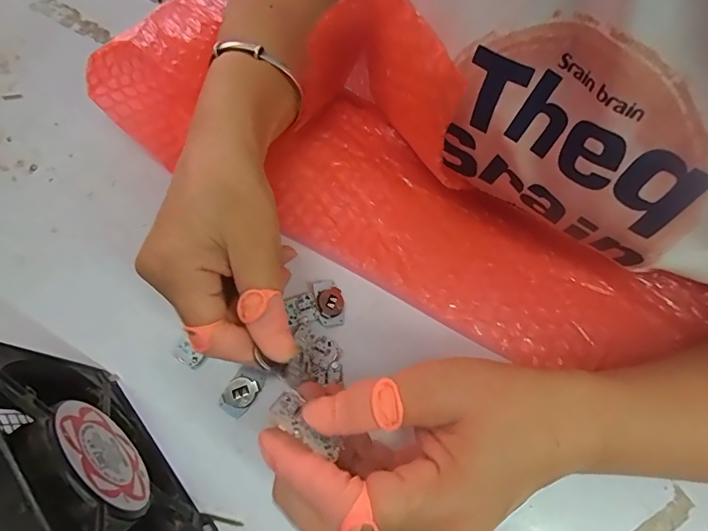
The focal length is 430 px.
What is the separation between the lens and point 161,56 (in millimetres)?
275

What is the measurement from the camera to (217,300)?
0.213m

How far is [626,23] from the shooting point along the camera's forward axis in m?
0.164

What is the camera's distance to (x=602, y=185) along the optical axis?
0.657ft

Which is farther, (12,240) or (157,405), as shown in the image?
(12,240)

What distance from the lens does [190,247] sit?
204 mm

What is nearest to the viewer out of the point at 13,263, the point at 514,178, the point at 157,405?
the point at 514,178

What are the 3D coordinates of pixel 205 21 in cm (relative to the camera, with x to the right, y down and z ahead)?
(-11.0, -18.1, 32.0)

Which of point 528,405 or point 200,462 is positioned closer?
point 528,405

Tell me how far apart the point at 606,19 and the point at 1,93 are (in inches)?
16.27

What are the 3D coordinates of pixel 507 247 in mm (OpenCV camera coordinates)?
(103, -12, 291)

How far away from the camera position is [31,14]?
369 mm

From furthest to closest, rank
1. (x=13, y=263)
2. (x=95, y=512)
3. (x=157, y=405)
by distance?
(x=13, y=263) > (x=157, y=405) > (x=95, y=512)

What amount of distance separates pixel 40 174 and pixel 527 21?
33.4 cm

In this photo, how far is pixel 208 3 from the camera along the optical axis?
0.348 m

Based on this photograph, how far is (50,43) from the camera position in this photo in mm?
358

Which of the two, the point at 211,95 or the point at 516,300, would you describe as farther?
the point at 516,300

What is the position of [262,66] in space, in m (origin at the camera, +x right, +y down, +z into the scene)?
(-0.056, -0.122, 0.265)

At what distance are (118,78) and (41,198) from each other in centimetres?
10.4

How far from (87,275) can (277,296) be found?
0.161 metres

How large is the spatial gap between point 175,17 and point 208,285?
0.211 meters

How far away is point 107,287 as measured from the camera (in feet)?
0.959

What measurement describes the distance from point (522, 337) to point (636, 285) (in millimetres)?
86
